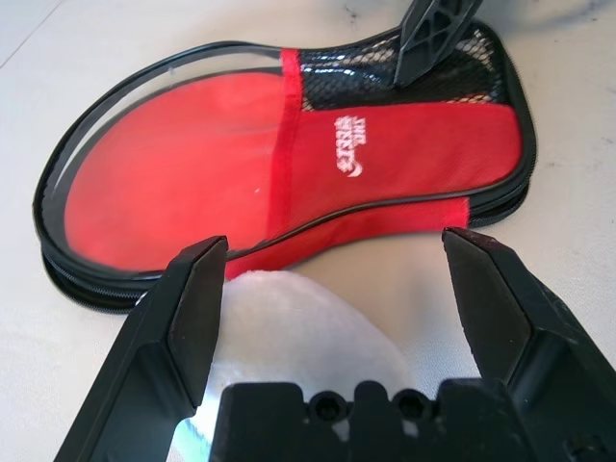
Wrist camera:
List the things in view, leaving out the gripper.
red and black zipped case, white rounded object
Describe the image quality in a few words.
bright, slightly soft focus
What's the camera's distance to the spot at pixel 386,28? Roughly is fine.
0.28 meters
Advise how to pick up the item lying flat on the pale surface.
Grip the zipped case across its narrower end and lift it gently, without snagging the mesh.
